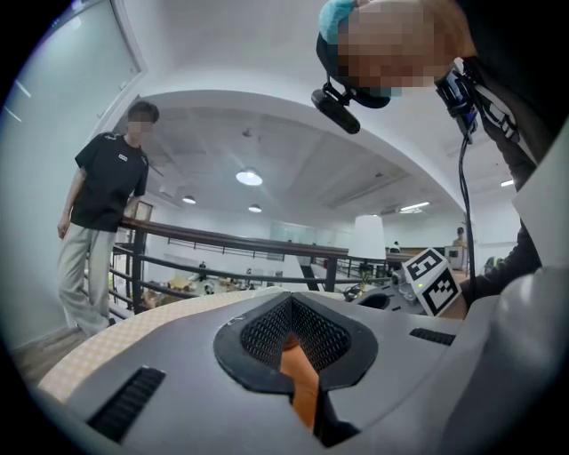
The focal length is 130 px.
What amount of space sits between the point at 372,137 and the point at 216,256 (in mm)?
6093

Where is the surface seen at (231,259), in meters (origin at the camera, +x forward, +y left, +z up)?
(5.354, 2.362, -1.426)

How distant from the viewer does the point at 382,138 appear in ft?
3.459

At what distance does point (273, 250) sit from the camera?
2.490 feet

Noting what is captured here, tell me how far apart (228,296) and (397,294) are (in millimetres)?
540

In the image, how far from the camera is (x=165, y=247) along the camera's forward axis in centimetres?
479.4

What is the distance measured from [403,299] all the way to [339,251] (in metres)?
0.720

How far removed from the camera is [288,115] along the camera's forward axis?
1.017 m

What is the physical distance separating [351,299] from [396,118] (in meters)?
2.294

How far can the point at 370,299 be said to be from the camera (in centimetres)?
21.0

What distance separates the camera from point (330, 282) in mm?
849

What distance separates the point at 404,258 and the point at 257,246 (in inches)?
49.79

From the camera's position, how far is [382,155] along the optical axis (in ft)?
4.163

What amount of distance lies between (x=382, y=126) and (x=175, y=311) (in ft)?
6.836

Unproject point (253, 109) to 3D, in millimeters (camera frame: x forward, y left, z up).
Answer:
(966, 302, 1042)

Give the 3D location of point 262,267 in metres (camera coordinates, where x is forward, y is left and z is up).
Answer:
(5.503, 1.054, -1.768)

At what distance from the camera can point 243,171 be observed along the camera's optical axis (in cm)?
226.4

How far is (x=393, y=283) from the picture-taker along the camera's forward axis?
19.4cm
